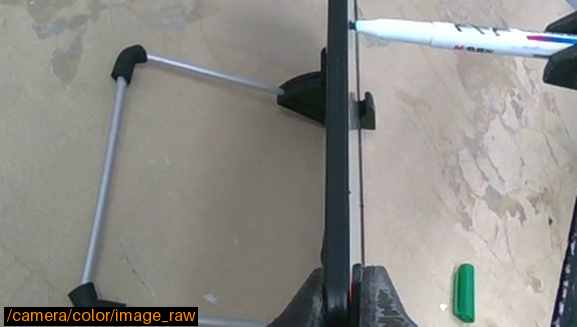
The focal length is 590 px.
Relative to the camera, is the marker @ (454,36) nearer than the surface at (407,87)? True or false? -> True.
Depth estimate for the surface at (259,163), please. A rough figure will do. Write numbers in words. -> Thirty-seven centimetres.
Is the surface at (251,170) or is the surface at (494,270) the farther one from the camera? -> The surface at (494,270).
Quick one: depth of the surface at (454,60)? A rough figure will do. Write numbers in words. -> Fifty-four centimetres.
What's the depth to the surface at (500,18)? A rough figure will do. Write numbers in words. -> Sixty-two centimetres.
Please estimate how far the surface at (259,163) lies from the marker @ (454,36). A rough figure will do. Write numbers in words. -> Eighteen centimetres.
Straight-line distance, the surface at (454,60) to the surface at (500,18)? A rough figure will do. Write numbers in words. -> Thirteen centimetres.
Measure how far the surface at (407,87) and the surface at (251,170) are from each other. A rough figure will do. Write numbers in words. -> Eighteen centimetres.
